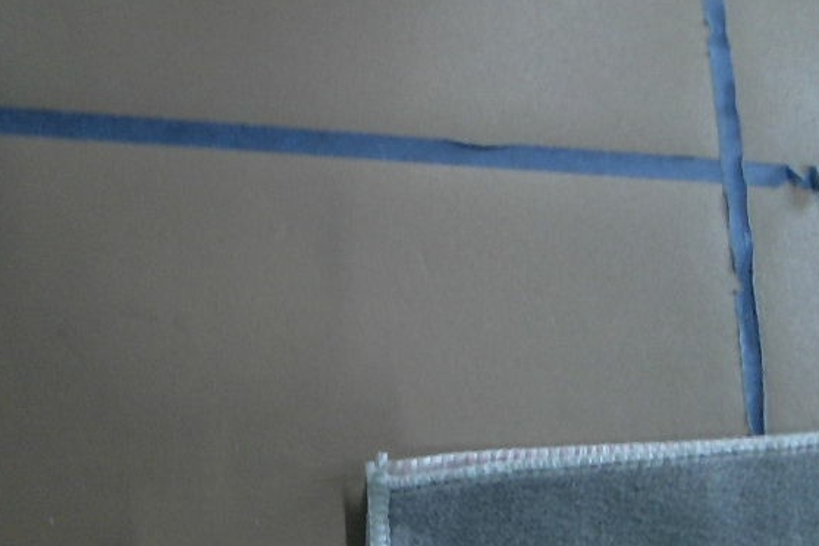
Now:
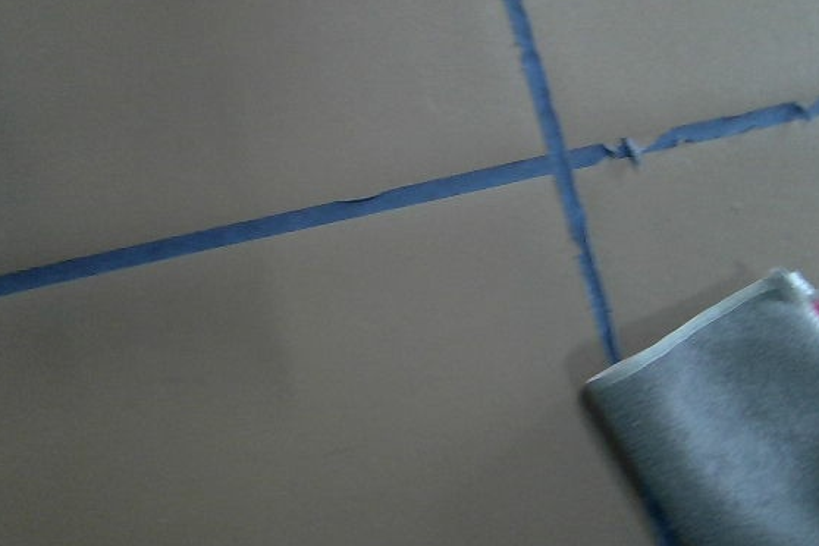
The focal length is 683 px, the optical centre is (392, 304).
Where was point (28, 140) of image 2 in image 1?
out of view
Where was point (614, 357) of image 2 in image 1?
[759, 433]
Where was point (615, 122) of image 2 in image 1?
[805, 145]
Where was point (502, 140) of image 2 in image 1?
[668, 124]
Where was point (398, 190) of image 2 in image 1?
[528, 143]
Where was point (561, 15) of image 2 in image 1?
[762, 8]
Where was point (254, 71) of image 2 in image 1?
out of view
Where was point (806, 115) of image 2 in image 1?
out of view
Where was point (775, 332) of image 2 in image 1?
out of view
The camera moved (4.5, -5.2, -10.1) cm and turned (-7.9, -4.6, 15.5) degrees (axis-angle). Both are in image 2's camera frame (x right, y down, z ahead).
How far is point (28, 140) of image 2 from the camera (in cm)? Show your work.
Match in image 1: out of view, so can't triangulate
Depth: about 34.4 cm
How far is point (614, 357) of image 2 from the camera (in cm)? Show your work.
Match in image 1: (759, 433)
Lens distortion: small
Corrected for the turn = (759, 433) rotated by (7.9, 4.6, -15.5) degrees = (839, 228)
Shift in x = 839 - 614 = 225 px
Pixels from centre = 839 - 392 = 447 px
Depth = (focal length * move right - pixels from centre * move ahead) / shift = (683 * 4.5 - 447 * (-10.1)) / 225 = (3073.5 - (-4514.7)) / 225 = 7588.2 / 225 = 33.7 cm
